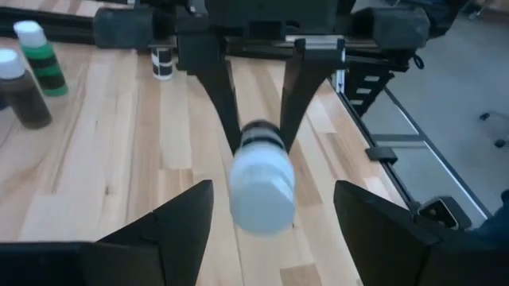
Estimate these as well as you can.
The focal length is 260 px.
Query: Please state the horizontal and vertical adjustment that aligns the gripper's axis with the white cap at pixel [29, 31].
Result: Left: 296 mm / up: 81 mm
Query: To aim at the dark bottle at pixel [20, 92], must I shift up or down in what my camera sees?
Result: Up
Query: Measure the sideways offset of the dark bottle at pixel [20, 92] from the jaws.
Result: Left: 289 mm
